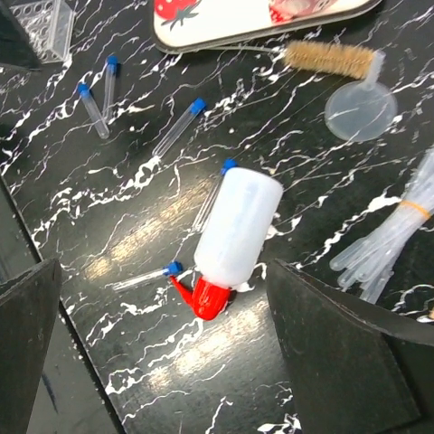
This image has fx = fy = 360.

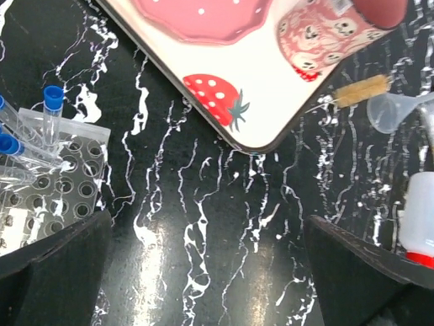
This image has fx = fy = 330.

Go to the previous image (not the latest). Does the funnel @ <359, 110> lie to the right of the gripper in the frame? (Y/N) Y
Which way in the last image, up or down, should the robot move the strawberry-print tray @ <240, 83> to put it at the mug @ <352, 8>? up
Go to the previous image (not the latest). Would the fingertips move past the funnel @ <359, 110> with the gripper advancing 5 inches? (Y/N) N
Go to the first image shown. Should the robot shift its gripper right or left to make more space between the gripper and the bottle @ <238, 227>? left
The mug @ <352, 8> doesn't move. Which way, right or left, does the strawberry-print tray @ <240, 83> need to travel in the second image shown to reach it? right
